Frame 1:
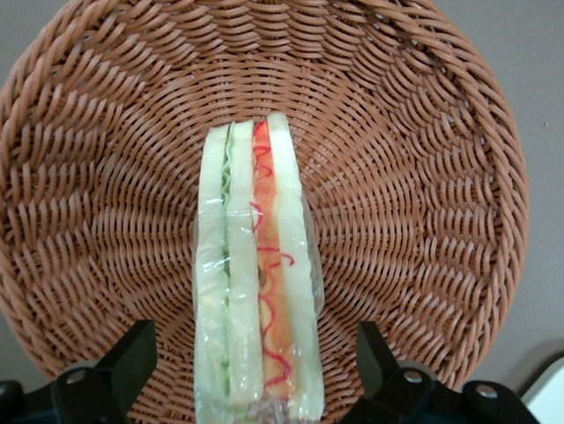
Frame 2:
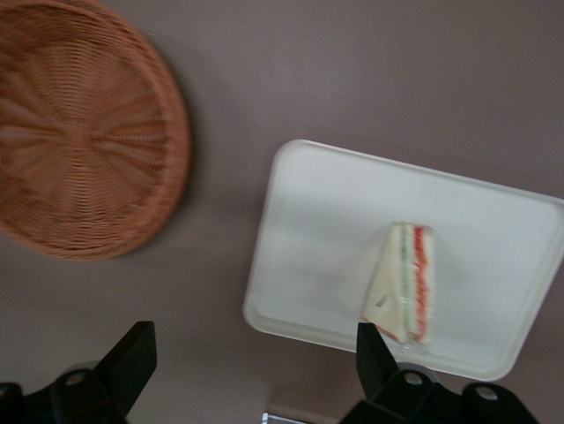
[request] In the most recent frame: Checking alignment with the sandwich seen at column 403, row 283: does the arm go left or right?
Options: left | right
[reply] right
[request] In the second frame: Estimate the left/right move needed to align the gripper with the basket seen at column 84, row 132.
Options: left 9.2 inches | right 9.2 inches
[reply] left 9.2 inches
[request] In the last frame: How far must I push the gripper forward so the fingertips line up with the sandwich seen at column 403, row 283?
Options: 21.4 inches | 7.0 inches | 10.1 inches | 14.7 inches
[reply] 10.1 inches
